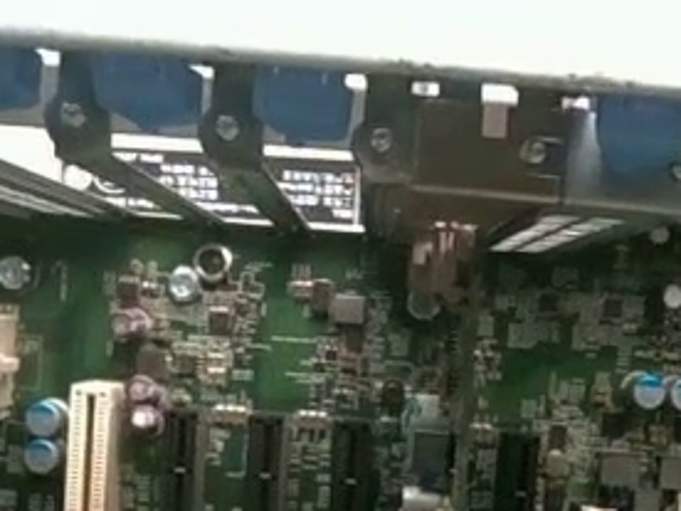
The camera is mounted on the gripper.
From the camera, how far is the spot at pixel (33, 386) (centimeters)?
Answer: Maybe 24.1 centimetres.
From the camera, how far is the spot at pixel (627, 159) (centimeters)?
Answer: Maybe 12.6 centimetres.
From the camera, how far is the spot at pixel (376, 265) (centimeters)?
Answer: Maybe 24.2 centimetres.
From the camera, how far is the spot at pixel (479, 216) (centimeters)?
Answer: Maybe 15.4 centimetres.
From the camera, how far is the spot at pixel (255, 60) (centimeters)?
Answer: Maybe 9.2 centimetres.
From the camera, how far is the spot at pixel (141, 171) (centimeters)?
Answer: Maybe 15.3 centimetres.
